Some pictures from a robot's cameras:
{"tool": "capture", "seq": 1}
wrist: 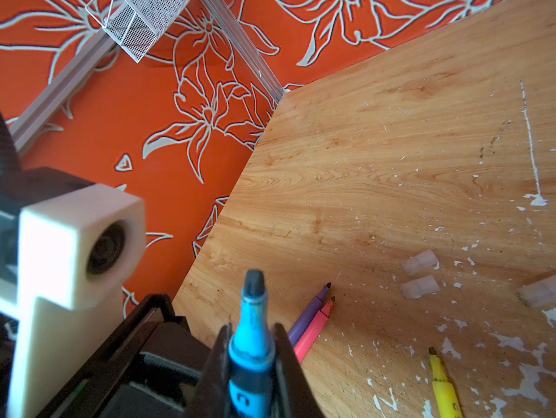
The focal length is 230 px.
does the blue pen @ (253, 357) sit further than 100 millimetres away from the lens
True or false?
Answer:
False
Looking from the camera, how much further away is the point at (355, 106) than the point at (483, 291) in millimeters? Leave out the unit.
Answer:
266
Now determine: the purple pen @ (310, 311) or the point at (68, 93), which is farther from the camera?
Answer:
point at (68, 93)
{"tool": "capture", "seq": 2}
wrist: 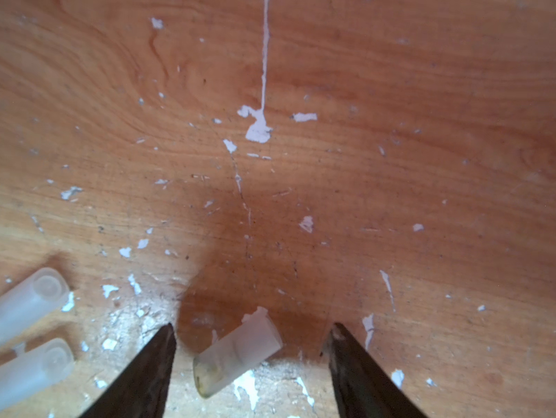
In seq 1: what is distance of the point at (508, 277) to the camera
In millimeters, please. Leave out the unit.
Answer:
247
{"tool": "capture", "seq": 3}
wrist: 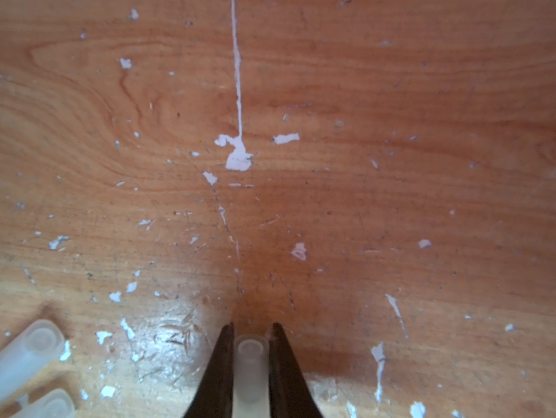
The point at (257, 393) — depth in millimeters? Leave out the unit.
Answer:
95
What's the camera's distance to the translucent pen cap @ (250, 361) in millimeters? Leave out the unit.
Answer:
96
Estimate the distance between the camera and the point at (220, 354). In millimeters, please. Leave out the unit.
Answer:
74
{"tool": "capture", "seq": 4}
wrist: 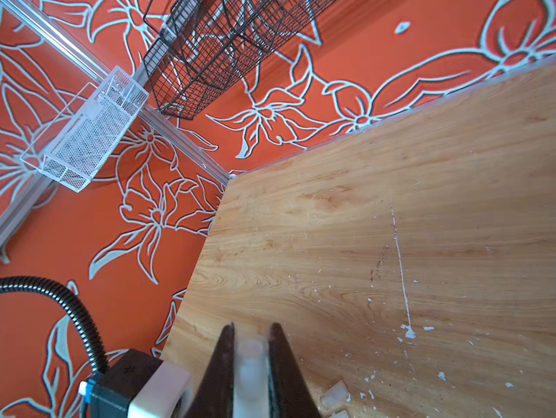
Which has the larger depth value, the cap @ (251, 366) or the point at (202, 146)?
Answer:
point at (202, 146)
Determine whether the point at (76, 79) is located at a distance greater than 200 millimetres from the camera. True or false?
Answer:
True
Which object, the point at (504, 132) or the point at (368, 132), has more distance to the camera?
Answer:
point at (368, 132)
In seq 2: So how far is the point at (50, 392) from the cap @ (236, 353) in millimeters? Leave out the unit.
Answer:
84
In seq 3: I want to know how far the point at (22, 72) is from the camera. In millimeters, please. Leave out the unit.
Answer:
84
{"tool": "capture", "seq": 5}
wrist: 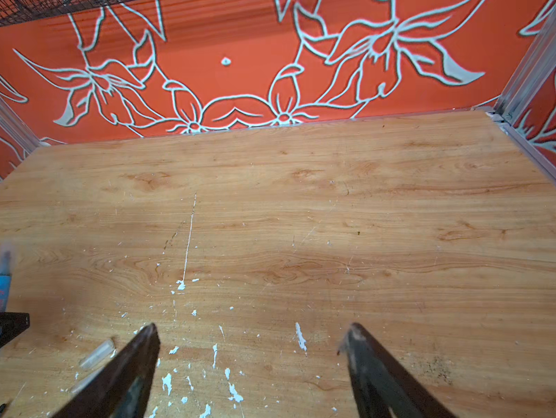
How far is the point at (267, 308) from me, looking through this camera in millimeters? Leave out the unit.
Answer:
304
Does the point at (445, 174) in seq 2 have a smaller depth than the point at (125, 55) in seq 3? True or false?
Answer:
False
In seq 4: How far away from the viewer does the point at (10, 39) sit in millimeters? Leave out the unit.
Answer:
457
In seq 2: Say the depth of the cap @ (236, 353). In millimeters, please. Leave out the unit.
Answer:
105
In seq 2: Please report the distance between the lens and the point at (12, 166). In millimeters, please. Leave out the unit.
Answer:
85
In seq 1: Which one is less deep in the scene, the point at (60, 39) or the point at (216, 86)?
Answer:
point at (60, 39)
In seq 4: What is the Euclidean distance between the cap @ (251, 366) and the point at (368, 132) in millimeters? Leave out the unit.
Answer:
518
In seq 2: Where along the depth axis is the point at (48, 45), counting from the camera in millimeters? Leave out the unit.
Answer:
84
